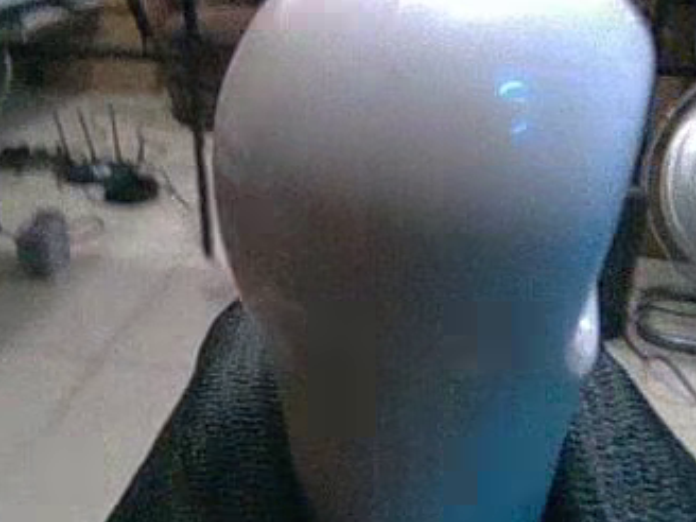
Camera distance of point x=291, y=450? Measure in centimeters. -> 6.1
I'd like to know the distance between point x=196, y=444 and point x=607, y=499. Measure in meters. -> 0.030
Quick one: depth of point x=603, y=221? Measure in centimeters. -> 5.8
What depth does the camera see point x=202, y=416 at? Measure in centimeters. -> 6.4
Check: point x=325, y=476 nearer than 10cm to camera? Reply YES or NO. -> YES
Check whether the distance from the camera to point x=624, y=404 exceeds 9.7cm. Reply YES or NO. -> NO
